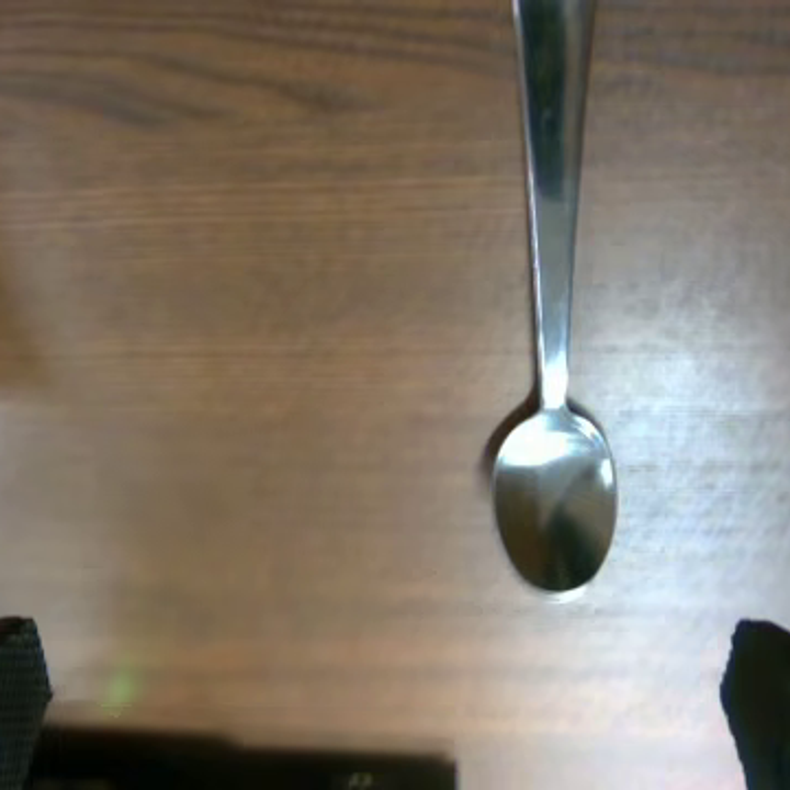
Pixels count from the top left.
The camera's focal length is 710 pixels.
- How far does the hand have to reach forward to get level with the metal handle at pixel (567, 66)? (Unit: millimetres) A rough figure will do. Digits only.
= 120
- Determine how far the end effector tips are from the spoon at pixel (551, 472). (Unit: millimetres) A rough figure will do. Digits only.
= 152
- Give the two-axis move, ignoring depth, that centers the gripper on the metal handle at pixel (567, 66). (Unit: millimetres) A rough figure will do.
= right by 46; up by 72
